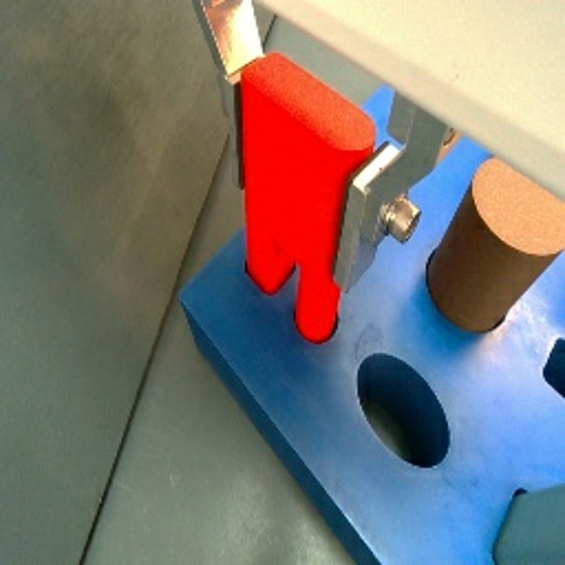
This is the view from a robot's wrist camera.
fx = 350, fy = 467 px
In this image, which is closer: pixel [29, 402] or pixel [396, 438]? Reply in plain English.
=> The closer one is pixel [29, 402].
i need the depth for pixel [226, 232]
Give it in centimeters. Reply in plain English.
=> Approximately 25.8 cm.
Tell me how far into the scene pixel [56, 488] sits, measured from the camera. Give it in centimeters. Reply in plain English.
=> That's 16.7 cm.
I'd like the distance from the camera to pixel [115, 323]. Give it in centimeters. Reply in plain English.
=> Somewhere near 19.9 cm.
